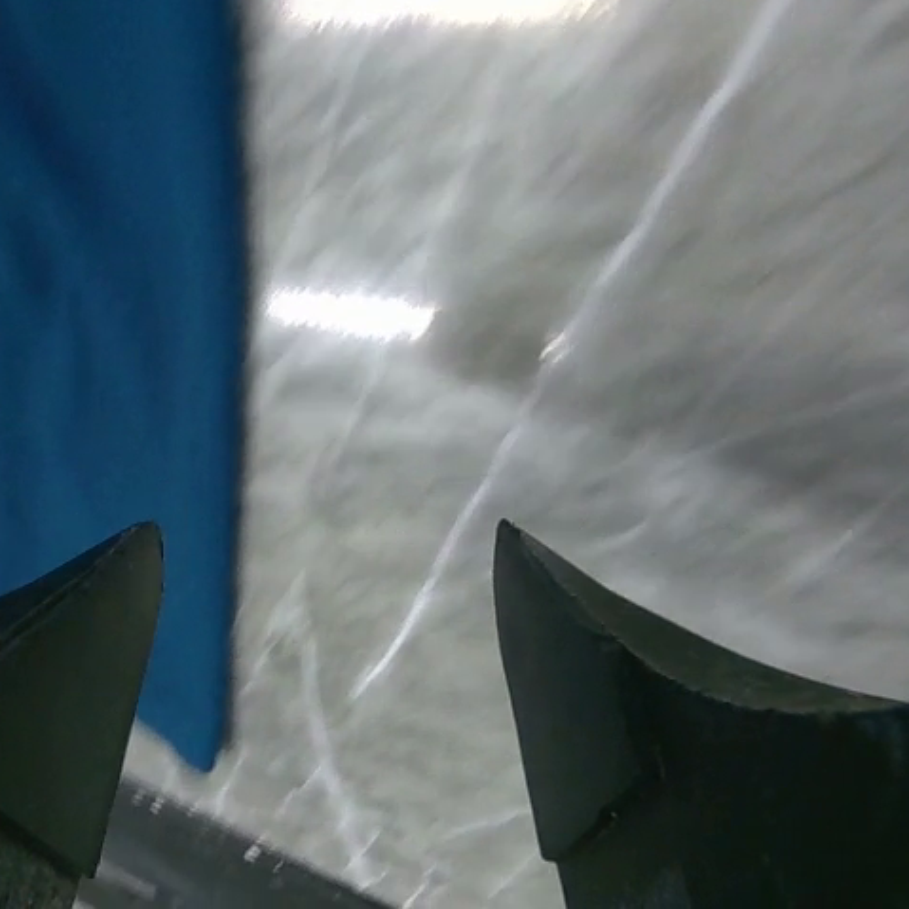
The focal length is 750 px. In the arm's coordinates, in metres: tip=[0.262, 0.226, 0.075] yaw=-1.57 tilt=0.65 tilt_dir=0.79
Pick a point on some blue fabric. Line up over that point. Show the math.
Blue fabric: at (8, 173)
Spot straight below the gripper: (443, 432)
Offset right in the image ≈ -0.138 m
Offset up in the image ≈ 0.061 m
Image right, in the arm's axes = (cos(yaw), sin(yaw)) = (cos(-1.57), sin(-1.57)) = (0.001, -1.000)
Image up, in the arm's axes = (-sin(yaw), cos(yaw)) = (1.000, 0.001)
Move = offset right × image right + offset up × image up = -0.138 × (0.001, -1.000) + 0.061 × (1.000, 0.001) = (0.061, 0.138) m
New position = tip + move = (0.262, 0.226) + (0.061, 0.138) = (0.323, 0.364) m
Distance to move = √(0.061² + 0.138²) = 0.151 m
Already lined up (within 0.02 m)? 0.151 ≥ 0.02, so no
